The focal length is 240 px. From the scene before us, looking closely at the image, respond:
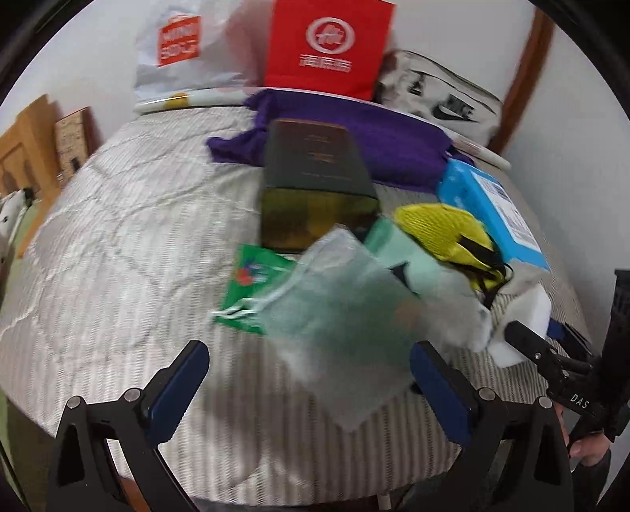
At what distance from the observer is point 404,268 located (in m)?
0.165

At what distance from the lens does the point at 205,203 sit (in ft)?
0.689

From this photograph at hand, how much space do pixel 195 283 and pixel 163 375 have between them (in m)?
0.097

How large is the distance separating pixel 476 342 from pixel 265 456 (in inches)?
6.76

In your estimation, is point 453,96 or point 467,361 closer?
point 467,361

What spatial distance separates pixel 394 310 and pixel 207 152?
0.274m

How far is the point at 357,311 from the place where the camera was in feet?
0.473

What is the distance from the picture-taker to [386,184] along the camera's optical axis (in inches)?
10.99

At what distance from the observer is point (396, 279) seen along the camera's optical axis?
148mm

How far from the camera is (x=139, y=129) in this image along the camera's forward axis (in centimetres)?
29.7

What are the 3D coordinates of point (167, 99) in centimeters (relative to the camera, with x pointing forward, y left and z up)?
(32.4, 27.2, 30.0)

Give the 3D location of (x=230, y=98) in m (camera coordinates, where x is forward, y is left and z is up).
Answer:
(0.353, 0.149, 0.286)

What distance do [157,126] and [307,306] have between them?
39.8cm

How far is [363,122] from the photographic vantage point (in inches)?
15.24

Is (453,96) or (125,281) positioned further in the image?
(453,96)

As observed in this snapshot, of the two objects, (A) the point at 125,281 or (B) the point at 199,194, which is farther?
(B) the point at 199,194

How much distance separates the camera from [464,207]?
0.771 feet

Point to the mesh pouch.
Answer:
(338, 299)
